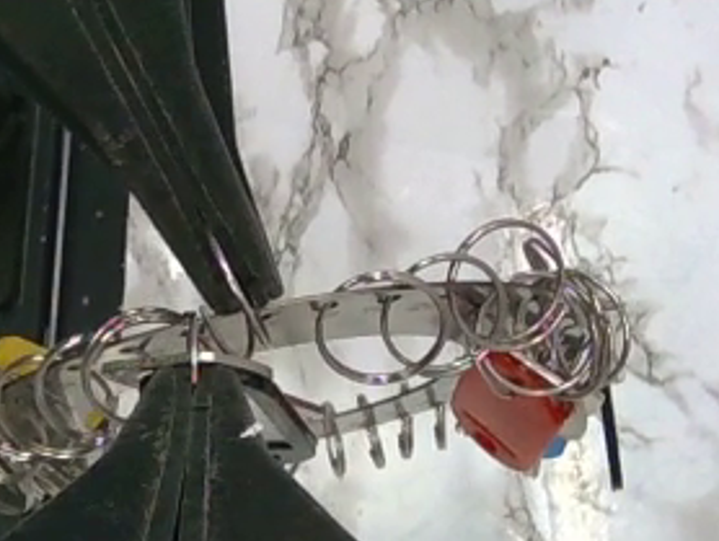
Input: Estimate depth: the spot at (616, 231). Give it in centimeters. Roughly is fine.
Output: The depth is 44 cm.
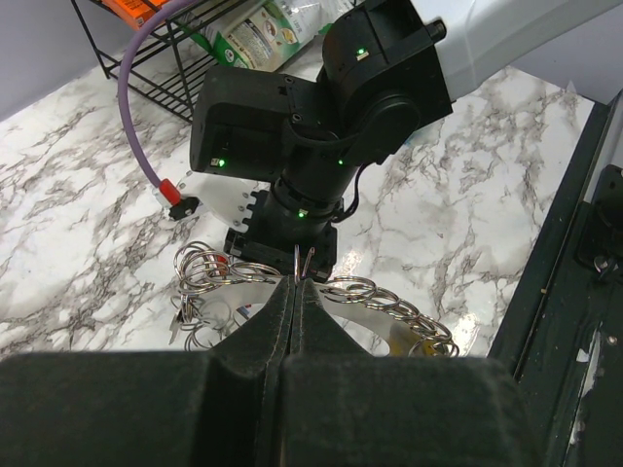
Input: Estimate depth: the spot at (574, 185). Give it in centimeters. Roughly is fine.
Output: The depth is 55 cm.
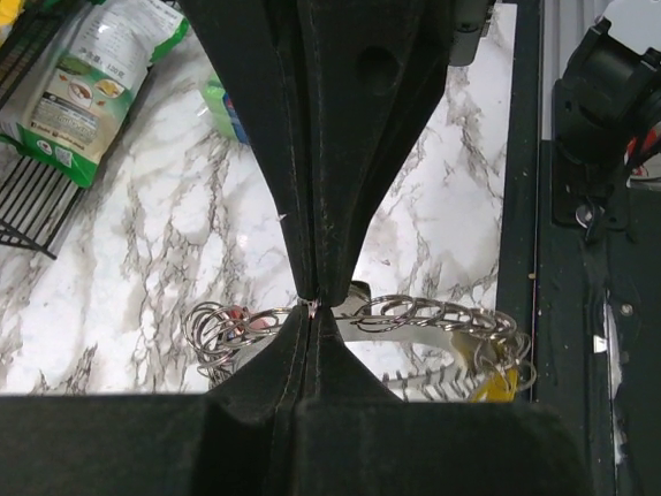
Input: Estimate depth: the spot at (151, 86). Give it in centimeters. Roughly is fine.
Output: The depth is 61 cm.
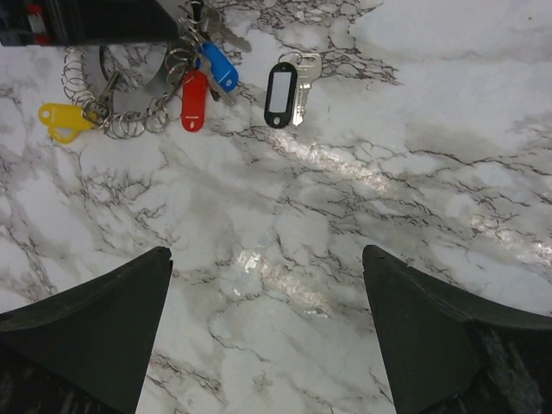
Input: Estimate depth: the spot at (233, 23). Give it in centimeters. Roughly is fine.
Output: The depth is 27 cm.
